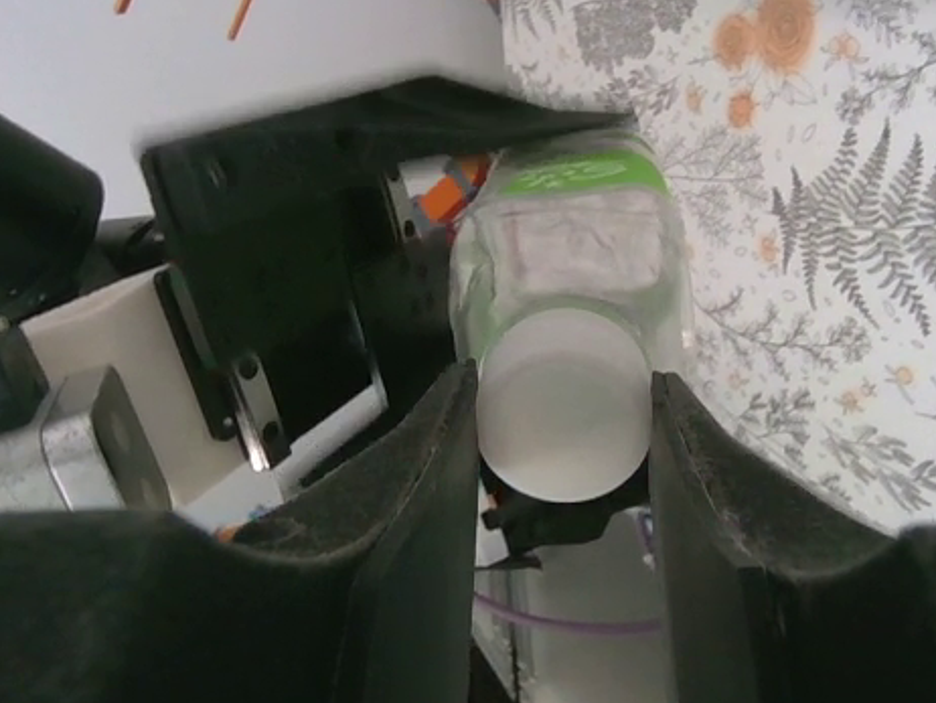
Operator: Is the width of the bottle greater than 2.3 centimeters? Answer yes or no.
Robot: yes
Operator: The location of the bottle at 568,264: how do I move the white cap at 564,400 there, using the camera's left/right, up/down and forward/back? [centimeters]
Robot: 0.0 to the right, then 2.4 up, then 3.5 forward
